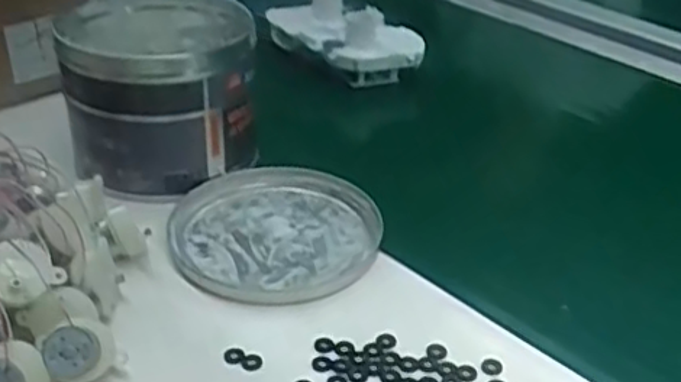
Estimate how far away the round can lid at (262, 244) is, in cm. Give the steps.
Edges: (166, 232), (383, 232)
Physical size ≈ 14.0 cm
Size in the image = 383 − 166 = 217 px
Focal length ≈ 810 px
Depth = focal length × physical size ÷ size in the image = 810 × 14.0 ÷ 217 = 52.3 cm
